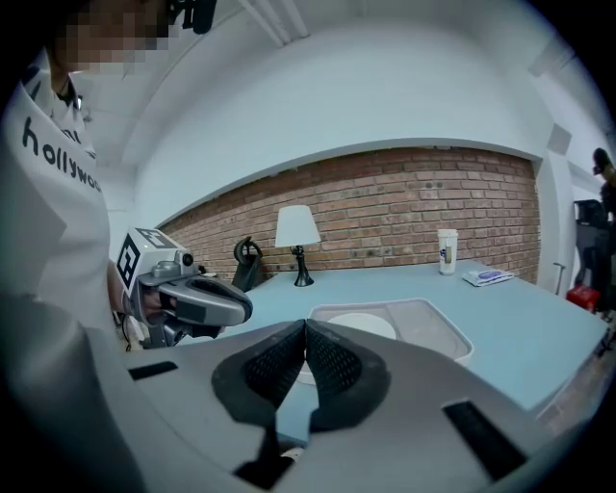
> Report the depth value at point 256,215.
1.042 m or so.
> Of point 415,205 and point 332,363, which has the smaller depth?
Point 332,363, I think.
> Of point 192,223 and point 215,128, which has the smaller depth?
Point 215,128 is closer to the camera.
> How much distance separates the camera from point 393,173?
Approximately 0.723 m.
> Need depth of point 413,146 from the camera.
0.637 m or so.
